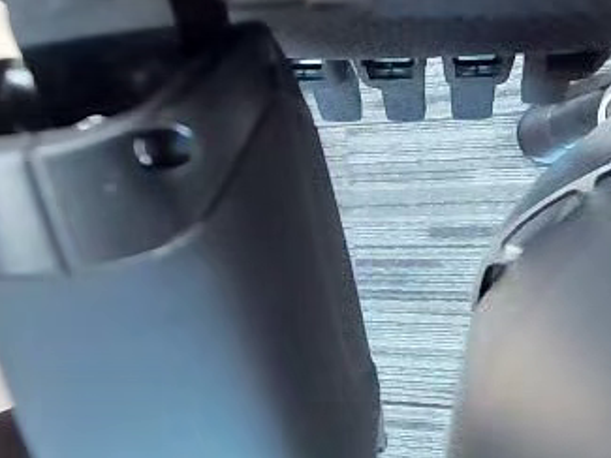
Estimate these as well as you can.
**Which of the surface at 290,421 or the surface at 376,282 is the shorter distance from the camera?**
The surface at 290,421.

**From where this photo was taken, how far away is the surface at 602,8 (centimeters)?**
5.6 cm.

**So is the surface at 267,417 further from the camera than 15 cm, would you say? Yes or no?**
No.

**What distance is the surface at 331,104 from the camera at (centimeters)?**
11.8 cm.

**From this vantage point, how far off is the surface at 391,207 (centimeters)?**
62.4 cm.

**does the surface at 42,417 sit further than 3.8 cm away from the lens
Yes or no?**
Yes.

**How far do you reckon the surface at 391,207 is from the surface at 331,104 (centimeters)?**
51.4 cm.

